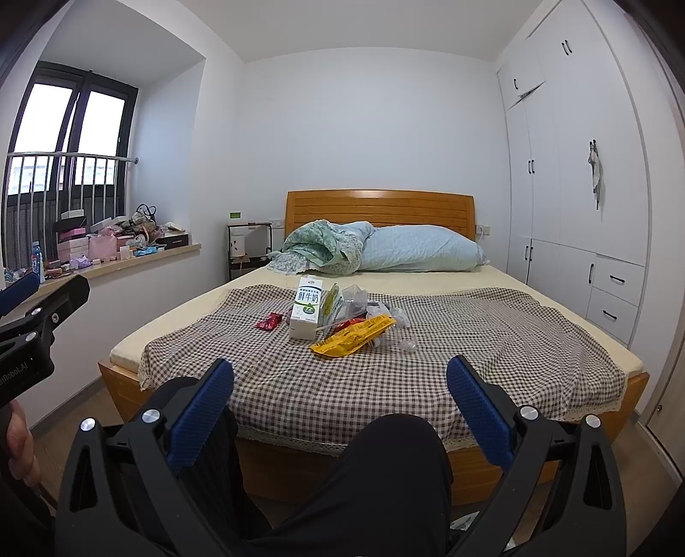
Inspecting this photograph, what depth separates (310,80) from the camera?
2.07m

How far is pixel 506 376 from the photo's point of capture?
0.50 meters

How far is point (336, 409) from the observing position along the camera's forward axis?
446 millimetres

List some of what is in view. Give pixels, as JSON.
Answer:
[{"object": "dark-clothed knee", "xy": [394, 463]}]

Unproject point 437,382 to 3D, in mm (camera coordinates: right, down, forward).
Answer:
(205, 206, 505)

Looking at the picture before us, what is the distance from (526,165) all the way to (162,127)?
10.520 ft

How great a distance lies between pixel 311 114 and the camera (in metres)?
2.15

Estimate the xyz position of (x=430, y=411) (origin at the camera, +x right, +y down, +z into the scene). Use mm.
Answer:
(163, 231, 422)

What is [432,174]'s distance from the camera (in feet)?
7.15

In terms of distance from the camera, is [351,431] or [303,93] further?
[303,93]

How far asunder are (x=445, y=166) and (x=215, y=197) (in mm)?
2088

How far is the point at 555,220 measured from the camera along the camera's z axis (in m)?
1.42

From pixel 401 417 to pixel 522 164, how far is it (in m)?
2.49

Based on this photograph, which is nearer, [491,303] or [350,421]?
[350,421]

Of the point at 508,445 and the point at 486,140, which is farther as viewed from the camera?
the point at 486,140

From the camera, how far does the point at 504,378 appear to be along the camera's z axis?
0.49 metres

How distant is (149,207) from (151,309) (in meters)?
0.98

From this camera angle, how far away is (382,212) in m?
2.24
